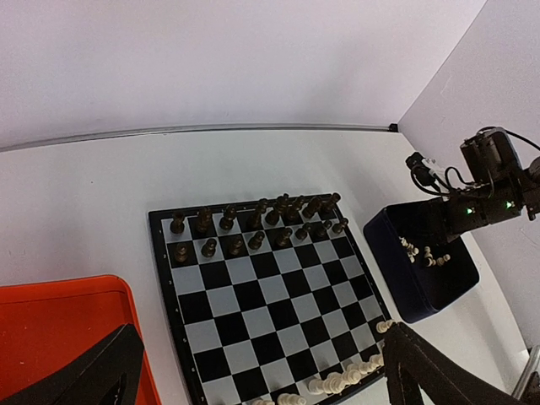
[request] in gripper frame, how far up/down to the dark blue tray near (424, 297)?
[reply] Down: 184mm
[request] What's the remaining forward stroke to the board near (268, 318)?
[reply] 155mm
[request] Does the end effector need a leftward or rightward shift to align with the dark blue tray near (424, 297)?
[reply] Right
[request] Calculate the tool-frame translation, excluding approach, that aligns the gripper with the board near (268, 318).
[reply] Right: 7mm, down: 164mm
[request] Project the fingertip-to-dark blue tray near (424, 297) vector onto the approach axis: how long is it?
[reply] 189mm
